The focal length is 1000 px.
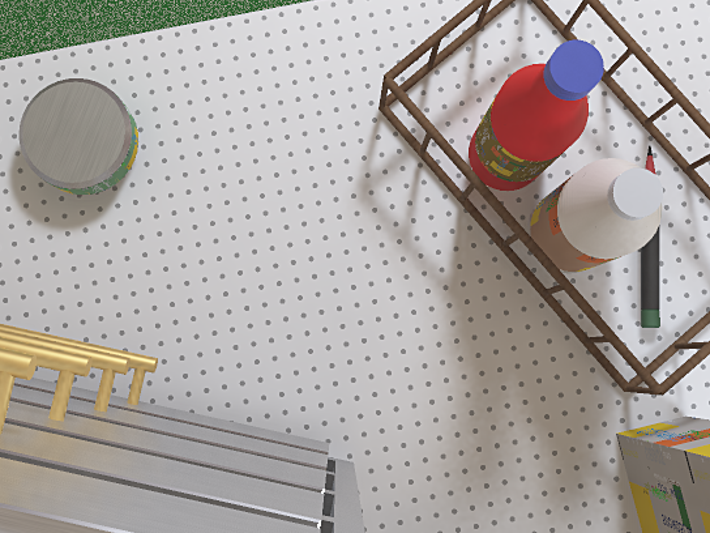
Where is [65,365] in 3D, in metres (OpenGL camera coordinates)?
(-0.149, -0.051, -0.512)

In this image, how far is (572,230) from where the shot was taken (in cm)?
65.0

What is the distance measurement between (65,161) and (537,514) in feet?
1.456

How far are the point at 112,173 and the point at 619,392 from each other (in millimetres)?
420

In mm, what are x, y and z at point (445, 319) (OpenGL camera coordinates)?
(70, -41, -772)

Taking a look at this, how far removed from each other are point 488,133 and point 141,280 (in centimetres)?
28.9

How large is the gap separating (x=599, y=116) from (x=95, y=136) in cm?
39.0

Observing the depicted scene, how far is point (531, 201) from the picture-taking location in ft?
2.565

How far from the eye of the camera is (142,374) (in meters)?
0.706

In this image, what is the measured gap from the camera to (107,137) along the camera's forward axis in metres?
0.745

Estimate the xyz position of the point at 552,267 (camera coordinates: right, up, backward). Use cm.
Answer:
(13.7, 0.0, -69.3)

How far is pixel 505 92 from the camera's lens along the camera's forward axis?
639 millimetres

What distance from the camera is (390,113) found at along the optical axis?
0.779 meters

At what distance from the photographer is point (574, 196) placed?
2.115 feet

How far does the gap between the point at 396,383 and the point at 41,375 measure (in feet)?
0.895

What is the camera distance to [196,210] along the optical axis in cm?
77.7

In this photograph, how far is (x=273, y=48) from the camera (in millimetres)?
790
